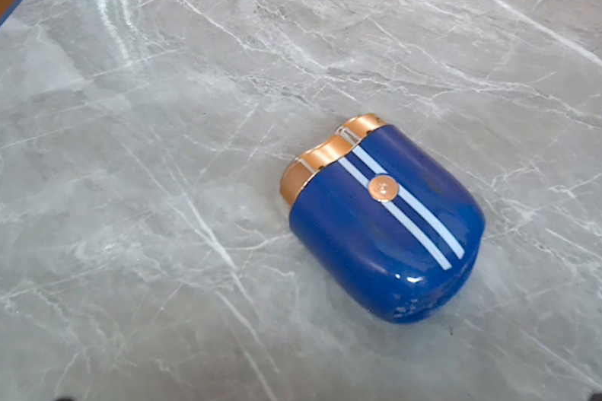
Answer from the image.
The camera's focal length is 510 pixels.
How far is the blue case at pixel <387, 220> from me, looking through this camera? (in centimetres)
16.7 centimetres
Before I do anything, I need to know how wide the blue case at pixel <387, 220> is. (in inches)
2.6 inches
